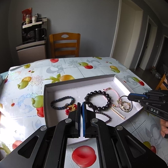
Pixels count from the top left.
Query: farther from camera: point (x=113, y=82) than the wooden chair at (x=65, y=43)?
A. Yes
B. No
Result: B
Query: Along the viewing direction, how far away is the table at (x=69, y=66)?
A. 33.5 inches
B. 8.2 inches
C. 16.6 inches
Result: C
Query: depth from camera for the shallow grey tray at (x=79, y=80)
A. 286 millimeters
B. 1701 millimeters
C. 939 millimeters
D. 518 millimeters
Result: A
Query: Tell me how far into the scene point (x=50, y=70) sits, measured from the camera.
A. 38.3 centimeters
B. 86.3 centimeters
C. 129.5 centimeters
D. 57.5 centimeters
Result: A
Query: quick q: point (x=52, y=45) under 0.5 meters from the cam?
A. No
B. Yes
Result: A
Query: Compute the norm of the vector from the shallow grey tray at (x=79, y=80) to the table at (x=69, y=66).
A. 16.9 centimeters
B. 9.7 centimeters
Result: A
